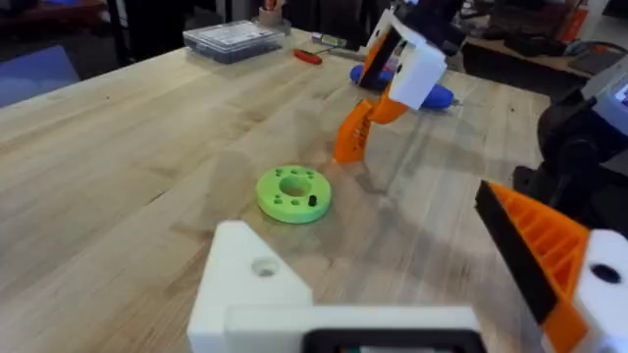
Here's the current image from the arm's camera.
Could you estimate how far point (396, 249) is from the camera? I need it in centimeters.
38.8 cm.

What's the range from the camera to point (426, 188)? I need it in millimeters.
484 mm.

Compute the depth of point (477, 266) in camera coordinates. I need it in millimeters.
Looks like 383 mm.

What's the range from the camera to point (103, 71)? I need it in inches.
101.8 in from the camera.

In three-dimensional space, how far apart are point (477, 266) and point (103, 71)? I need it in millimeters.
They're about 2907 mm apart.

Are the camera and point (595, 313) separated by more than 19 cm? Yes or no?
no

